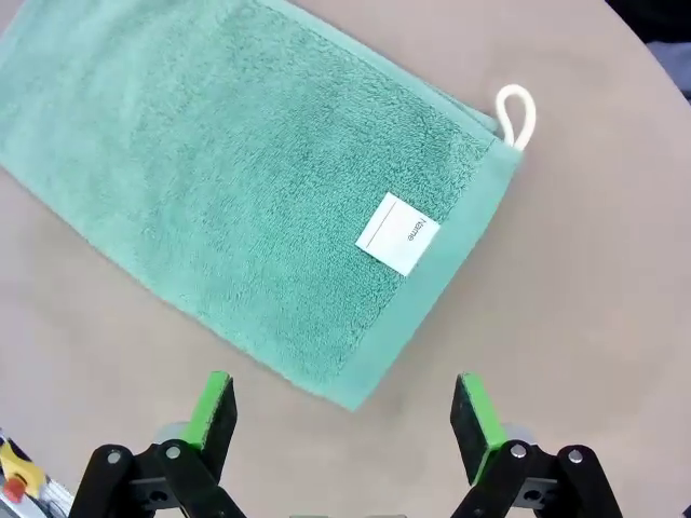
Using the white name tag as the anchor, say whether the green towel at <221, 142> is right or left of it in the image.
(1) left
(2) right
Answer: 1
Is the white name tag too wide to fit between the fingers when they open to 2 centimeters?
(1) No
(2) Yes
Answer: 2
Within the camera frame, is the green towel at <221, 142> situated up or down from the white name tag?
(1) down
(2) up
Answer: 2
